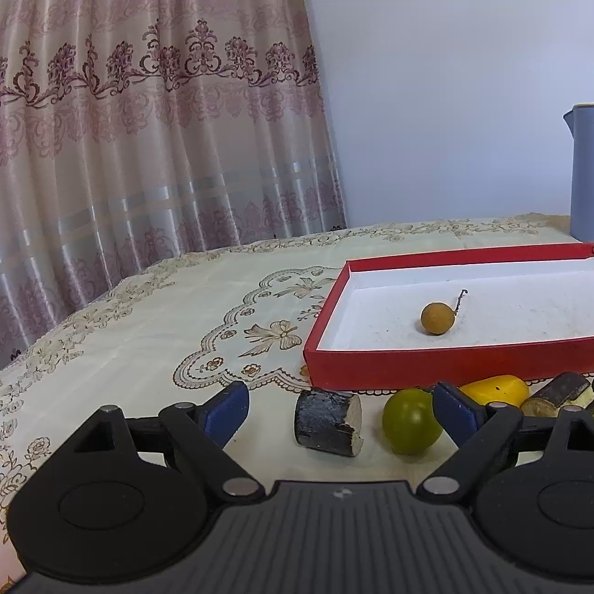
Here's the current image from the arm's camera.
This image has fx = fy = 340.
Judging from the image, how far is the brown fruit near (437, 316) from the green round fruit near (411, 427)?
Roughly 12.2 cm in a straight line.
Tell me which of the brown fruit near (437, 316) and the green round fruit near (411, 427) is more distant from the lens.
It's the brown fruit.
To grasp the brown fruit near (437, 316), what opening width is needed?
That'd be about 2.7 cm.
